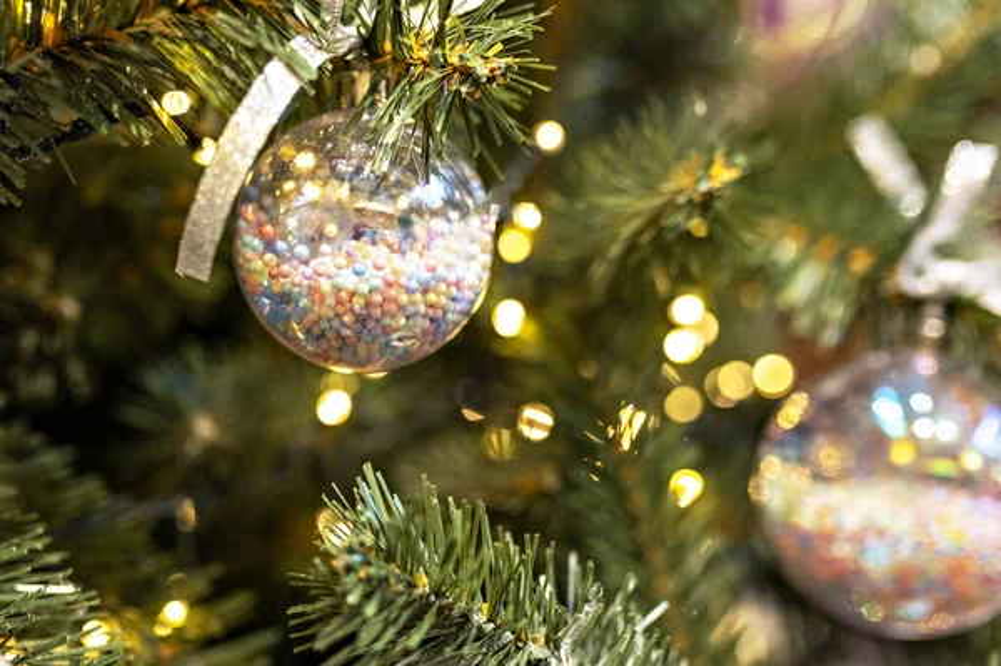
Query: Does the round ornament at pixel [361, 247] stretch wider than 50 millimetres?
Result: yes
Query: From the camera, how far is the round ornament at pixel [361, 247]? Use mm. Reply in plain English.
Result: Estimated at 443 millimetres.
